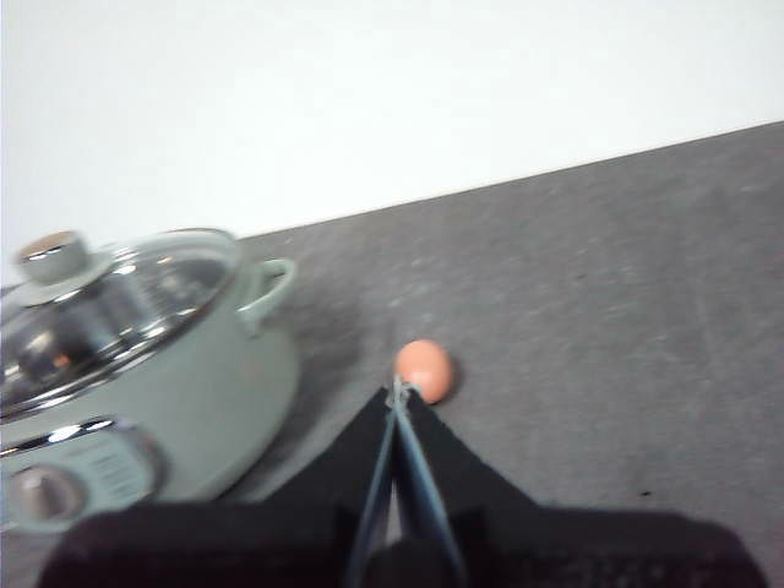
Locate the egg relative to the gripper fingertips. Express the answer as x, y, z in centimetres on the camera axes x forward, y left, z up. [27.7, -1.8, -3.2]
